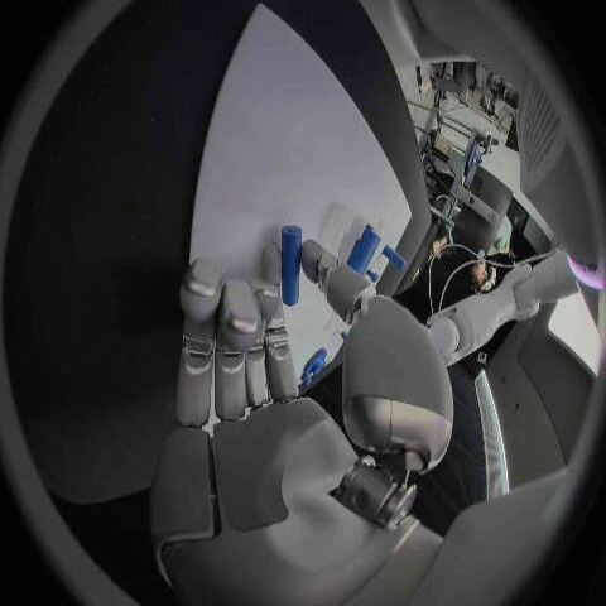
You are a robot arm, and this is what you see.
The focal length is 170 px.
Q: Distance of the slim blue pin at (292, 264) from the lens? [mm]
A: 123 millimetres.
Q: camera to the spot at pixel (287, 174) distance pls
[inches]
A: 3.9 inches.
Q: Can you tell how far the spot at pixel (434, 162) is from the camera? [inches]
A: 33.9 inches.
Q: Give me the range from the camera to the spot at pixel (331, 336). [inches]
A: 13.8 inches.
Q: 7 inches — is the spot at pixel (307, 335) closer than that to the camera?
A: No.
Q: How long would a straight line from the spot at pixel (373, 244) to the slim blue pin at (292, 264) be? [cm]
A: 9.6 centimetres.
